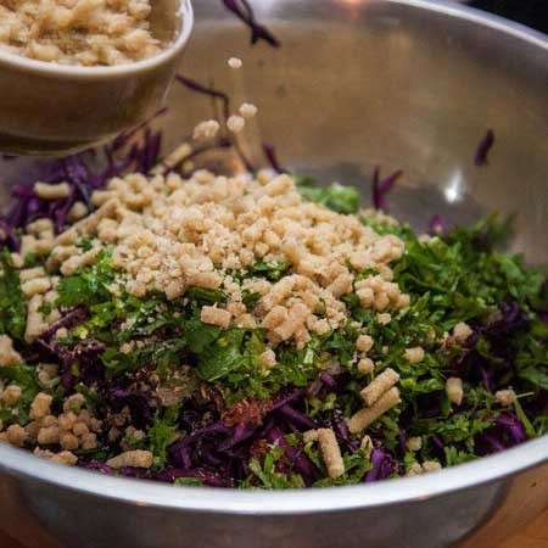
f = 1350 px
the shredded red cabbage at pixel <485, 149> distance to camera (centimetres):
73
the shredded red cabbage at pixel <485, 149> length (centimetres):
2
